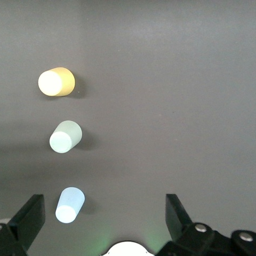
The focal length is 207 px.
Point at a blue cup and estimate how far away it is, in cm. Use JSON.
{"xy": [70, 204], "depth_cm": 56.7}
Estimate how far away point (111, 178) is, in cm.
62.8
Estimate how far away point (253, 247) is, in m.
0.09
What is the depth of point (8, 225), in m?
0.12
